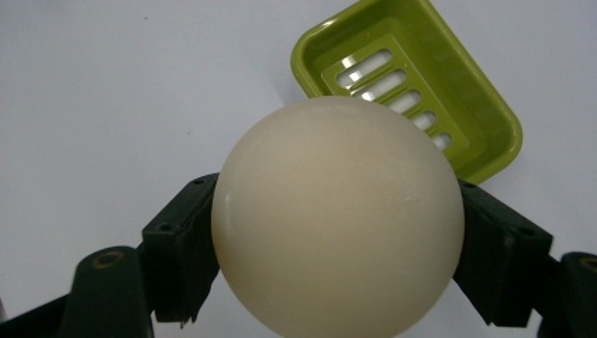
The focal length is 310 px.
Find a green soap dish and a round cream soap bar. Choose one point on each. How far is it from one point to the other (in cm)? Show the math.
Green soap dish: pixel (385, 55), depth ≈ 20.5 cm
Round cream soap bar: pixel (338, 214), depth ≈ 7.0 cm
Offset across the image ≈ 10.0 cm
Depth offset = 20.5 - 7.0 = 13.5 cm
Straight-line distance = √(offset across the image² + depth offset²) = √(10.0² + 13.5²) = 16.8 cm
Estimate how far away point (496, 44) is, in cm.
21.2
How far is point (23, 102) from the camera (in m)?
0.224
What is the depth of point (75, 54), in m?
0.229
